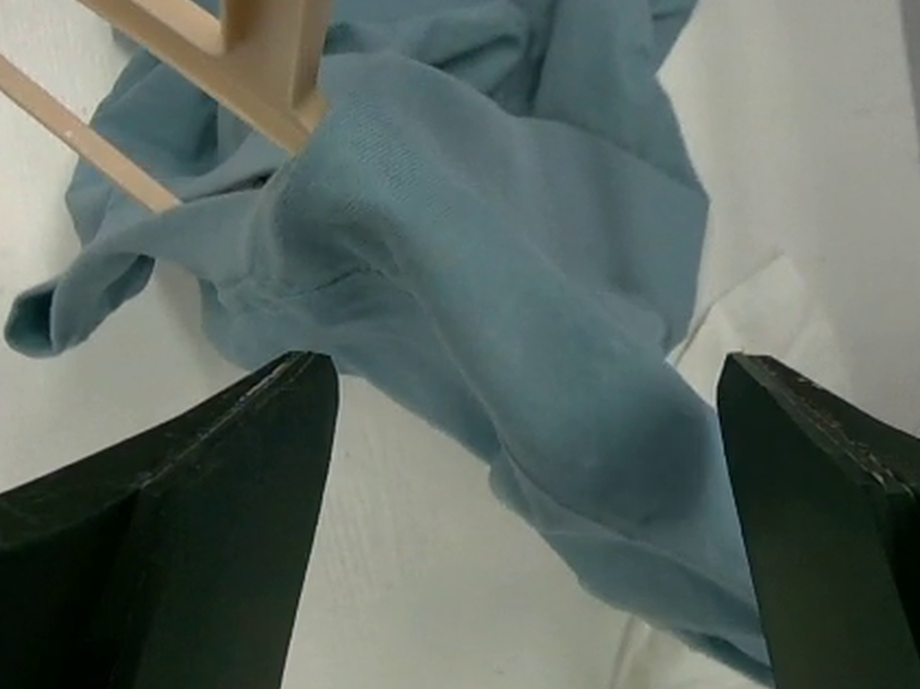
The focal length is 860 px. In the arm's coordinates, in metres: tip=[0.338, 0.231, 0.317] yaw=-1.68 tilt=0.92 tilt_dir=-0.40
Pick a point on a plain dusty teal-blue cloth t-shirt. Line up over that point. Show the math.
Plain dusty teal-blue cloth t-shirt: at (485, 223)
Where the gripper would land: (319, 301)
Offset right in the picture ~ -0.009 m, ignoring height (the point only appears right of the landing spot because of the viewpoint)
Offset up in the picture ~ 0.025 m
Picture right, in the arm's axes = (cos(yaw), sin(yaw)) = (cos(-1.68), sin(-1.68)) = (-0.109, -0.994)
Picture up, in the arm's axes = (-sin(yaw), cos(yaw)) = (0.994, -0.109)
Move = offset right * picture right + offset up * picture up = -0.009 * (-0.109, -0.994) + 0.025 * (0.994, -0.109) = (0.026, 0.006) m
New position = tip + move = (0.338, 0.231) + (0.026, 0.006) = (0.364, 0.237) m
Length of the move = sqrt(0.026**2 + 0.006**2) = 0.027 m
Lined up to begin with (within 0.02 m)? 0.027 >= 0.02, so no
